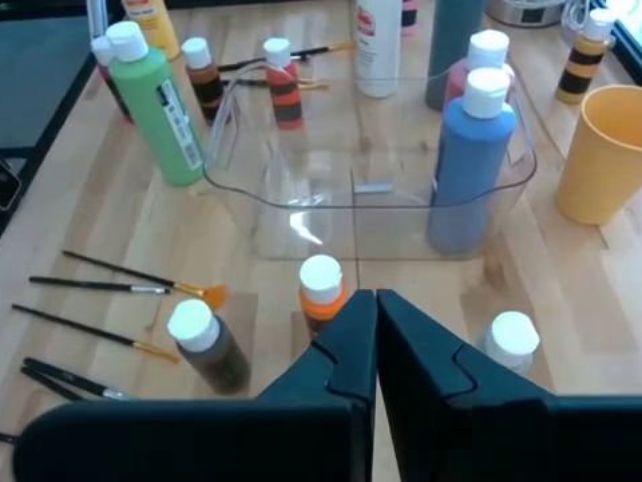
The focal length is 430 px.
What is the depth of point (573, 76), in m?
0.494
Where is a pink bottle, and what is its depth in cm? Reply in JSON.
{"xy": [491, 40], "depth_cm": 30.6}
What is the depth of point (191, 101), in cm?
56.3
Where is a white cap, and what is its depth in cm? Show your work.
Location: (193, 323)
Endpoints: (175, 307), (211, 343)
Size in pixels = sqrt((211 - 175)^2 + (343 - 307)^2) = 51 px
Physical size: about 3.1 cm
Depth = focal length * physical size / size in pixels = 430 * 3.1 / 51 = 26.1 cm
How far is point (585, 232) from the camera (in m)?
0.406
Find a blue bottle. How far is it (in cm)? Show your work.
Location: (479, 119)
Endpoints: (438, 152), (499, 169)
Size in pixels = sqrt((499 - 438)^2 + (169 - 152)^2) = 63 px
Physical size: about 4.5 cm
Depth = focal length * physical size / size in pixels = 430 * 4.5 / 63 = 30.7 cm
